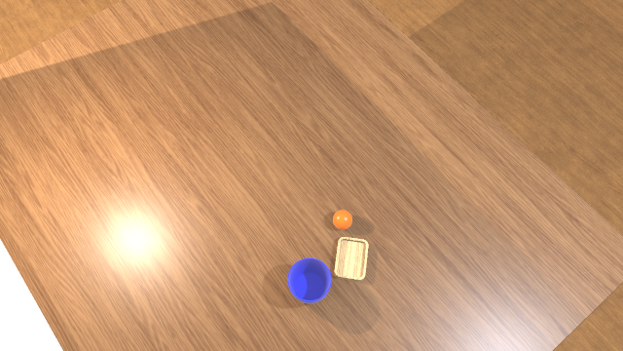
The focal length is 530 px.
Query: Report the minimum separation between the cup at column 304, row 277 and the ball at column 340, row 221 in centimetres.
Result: 9.2
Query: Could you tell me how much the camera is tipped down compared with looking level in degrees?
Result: 65
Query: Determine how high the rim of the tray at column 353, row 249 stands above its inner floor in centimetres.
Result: 0.9
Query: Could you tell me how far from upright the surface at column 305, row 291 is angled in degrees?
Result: 90
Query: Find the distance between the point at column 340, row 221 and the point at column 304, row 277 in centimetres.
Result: 13.0
